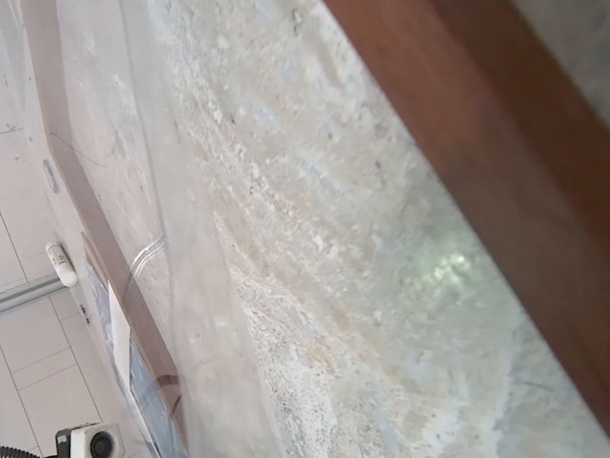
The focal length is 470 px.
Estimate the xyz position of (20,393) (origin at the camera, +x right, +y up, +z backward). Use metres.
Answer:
(-0.564, -0.303, -0.840)

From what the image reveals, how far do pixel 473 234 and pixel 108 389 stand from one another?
964 millimetres

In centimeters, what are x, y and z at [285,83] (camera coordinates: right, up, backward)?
(-0.6, 3.5, -13.2)

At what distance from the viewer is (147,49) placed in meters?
0.200

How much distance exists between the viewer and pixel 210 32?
15.5 cm

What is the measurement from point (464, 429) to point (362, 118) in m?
0.073

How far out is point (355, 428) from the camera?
0.507 feet

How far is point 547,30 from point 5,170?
77.7 cm

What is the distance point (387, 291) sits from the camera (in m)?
0.122

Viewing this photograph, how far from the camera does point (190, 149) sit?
0.197 m

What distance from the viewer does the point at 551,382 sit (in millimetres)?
92

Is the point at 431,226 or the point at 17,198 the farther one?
the point at 17,198

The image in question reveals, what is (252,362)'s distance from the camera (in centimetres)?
21.3

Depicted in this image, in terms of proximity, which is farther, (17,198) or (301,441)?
(17,198)

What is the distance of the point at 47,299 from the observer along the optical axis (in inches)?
36.69

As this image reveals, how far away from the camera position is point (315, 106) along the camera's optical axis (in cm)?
12.5

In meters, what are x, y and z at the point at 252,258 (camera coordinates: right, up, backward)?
(-0.021, -0.012, -0.179)

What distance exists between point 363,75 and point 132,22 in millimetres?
138

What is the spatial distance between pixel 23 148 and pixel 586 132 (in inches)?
29.75

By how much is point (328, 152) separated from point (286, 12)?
33 mm

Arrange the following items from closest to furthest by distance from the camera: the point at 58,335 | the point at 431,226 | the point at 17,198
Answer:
the point at 431,226 → the point at 17,198 → the point at 58,335

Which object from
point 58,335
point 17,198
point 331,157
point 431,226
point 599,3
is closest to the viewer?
point 599,3

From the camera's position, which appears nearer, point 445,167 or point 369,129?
point 445,167
